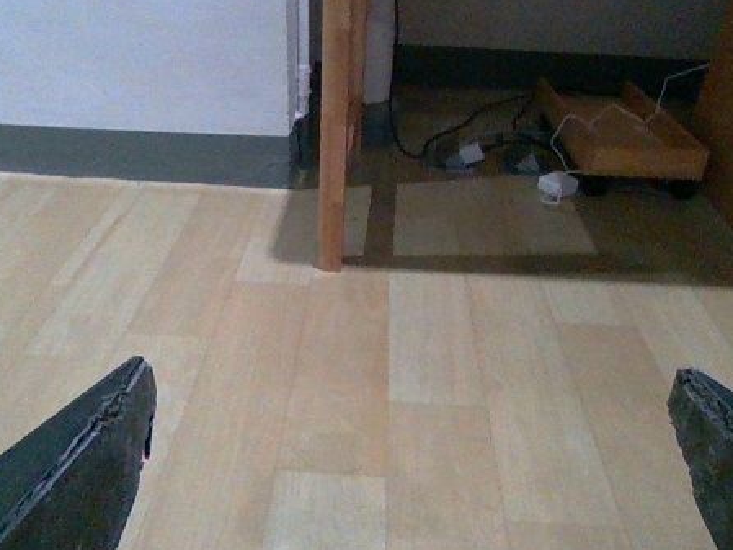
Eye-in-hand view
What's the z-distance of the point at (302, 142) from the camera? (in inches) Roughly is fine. 48 in or so.
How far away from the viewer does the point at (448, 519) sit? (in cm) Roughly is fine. Looks like 68 cm.
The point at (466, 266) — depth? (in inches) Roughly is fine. I'd estimate 43 in.
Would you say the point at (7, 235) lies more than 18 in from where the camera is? yes
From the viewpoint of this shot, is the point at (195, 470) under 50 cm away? no
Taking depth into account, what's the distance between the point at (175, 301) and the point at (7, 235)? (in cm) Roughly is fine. Approximately 38 cm.
